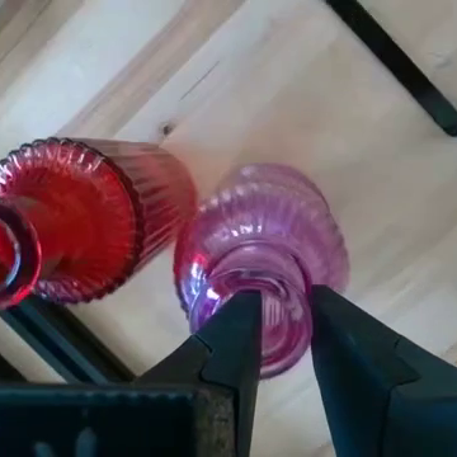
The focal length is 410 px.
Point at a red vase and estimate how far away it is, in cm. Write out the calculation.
Pixel: (85, 203)
Edge pixels: (57, 138), (65, 303)
Size in pixels = √((65 - 57)² + (303 - 138)²) = 165 px
Actual size ≈ 5.5 cm
Distance from the camera = focal length · actual size / size in pixels = 410 · 5.5 / 165 = 13.7 cm
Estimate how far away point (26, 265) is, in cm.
10.2
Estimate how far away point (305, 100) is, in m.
0.21
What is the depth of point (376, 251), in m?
0.22
